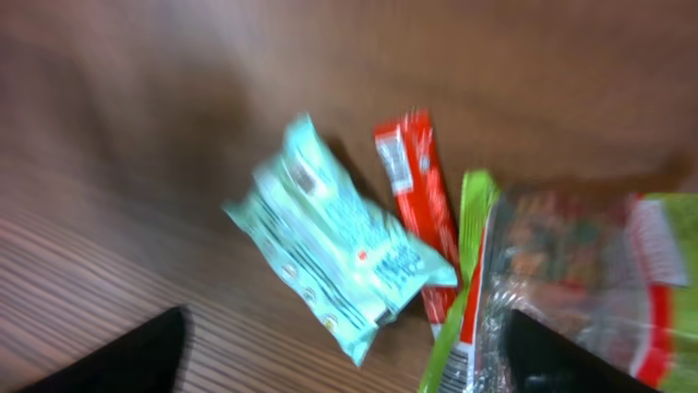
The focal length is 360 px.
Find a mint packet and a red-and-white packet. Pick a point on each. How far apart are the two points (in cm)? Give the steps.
Mint packet: pixel (338, 247), depth ≈ 20.3 cm
Red-and-white packet: pixel (406, 146), depth ≈ 21.4 cm
Offset across the image ≈ 7.2 cm
Depth offset = 21.4 − 20.3 = 1.1 cm
Total distance = √(offset across the image² + depth offset²) = √(7.2² + 1.1²) = 7.3 cm
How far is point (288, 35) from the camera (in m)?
0.23
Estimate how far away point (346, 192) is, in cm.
20.2
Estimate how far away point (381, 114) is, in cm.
22.0
